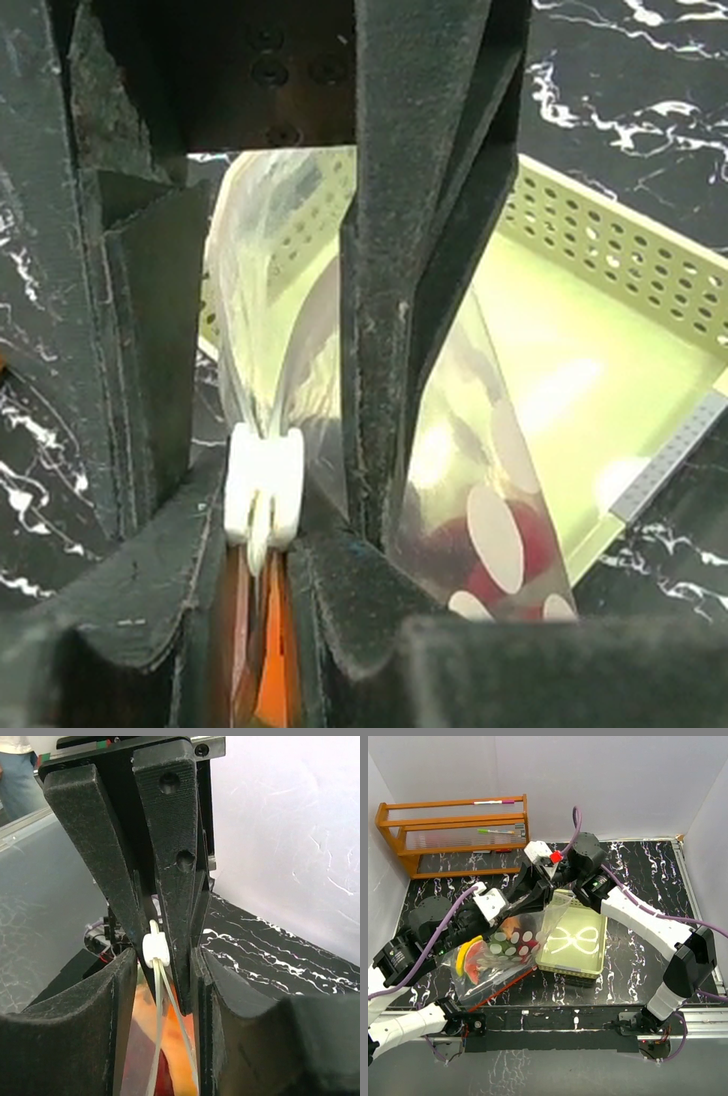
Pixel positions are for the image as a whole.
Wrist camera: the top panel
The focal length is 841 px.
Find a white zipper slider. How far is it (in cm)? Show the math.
Location: (263, 489)
Opposite edges: (225, 496), (300, 504)
Size in the image = √((300 - 225)² + (504 - 496)²) = 75 px
True size ≈ 1.1 cm
Distance = focal length × true size / size in the image = 841 × 1.1 / 75 = 12.3 cm
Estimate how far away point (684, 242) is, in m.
0.436
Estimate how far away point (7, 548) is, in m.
0.571
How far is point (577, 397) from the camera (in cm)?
49.7
